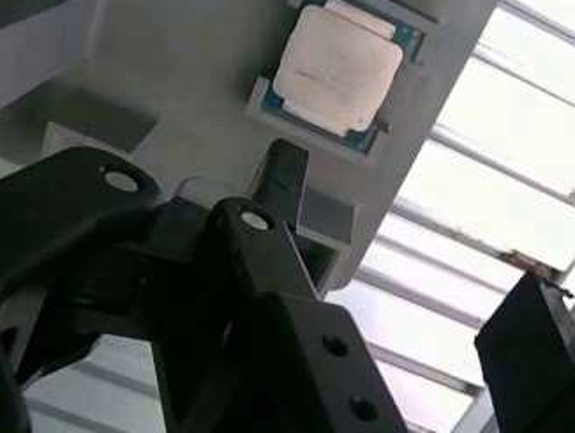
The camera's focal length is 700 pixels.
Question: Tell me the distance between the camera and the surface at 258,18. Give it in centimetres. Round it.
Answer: 29

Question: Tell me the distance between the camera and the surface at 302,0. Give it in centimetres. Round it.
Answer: 27

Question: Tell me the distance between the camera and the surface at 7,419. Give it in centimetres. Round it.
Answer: 6

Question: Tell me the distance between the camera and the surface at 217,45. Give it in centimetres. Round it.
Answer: 30

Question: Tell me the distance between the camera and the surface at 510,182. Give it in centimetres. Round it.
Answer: 31

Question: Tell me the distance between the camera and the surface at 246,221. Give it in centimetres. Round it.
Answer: 11

